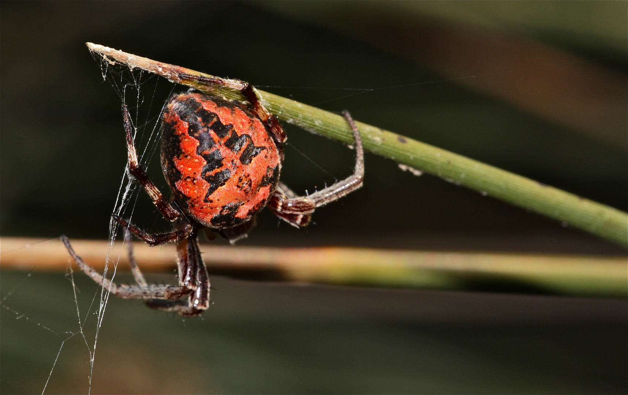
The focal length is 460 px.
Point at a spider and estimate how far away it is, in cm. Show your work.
Position in the image: (215, 186)
Endpoints: (119, 297), (273, 116)
Apparent span = √((273 - 119)² + (297 - 116)²) = 238 px
True span ≈ 1.5 cm
Distance from the camera = focal length · true span / apparent span = 460 · 1.5 / 238 = 2.9 cm
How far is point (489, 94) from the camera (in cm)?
3.9
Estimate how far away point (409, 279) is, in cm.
2.8
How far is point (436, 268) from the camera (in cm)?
2.9
